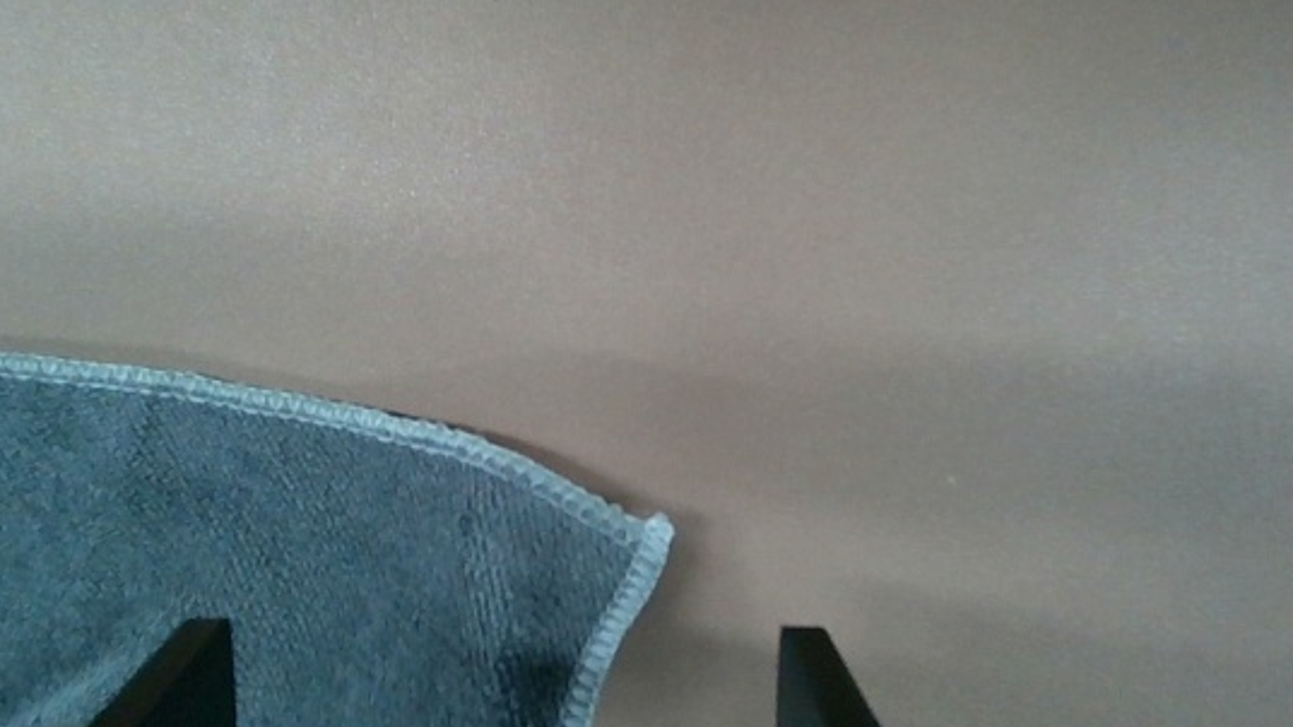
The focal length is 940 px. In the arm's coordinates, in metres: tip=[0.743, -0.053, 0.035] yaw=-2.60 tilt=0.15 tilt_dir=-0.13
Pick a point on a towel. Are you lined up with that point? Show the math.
Towel: pixel (18, 518)
Where the gripper would land: (526, 619)
Error right in the picture ≈ -0.122 m
Error up in the picture ≈ 0.011 m
Picture right, in the arm's axes = (cos(yaw), sin(yaw)) = (cos(-2.60), sin(-2.60)) = (-0.857, -0.516)
Picture up, in the arm's axes = (-sin(yaw), cos(yaw)) = (0.516, -0.857)
Move = error right × picture right + error up × picture up = -0.122 × (-0.857, -0.516) + 0.011 × (0.516, -0.857) = (0.110, 0.054) m
Target = tip + move = (0.743, -0.053) + (0.110, 0.054) = (0.853, 0.001) m
Distance to move = √(0.110² + 0.054²) = 0.123 m
Lined up (within 0.02 m)? 0.123 ≥ 0.02, so no
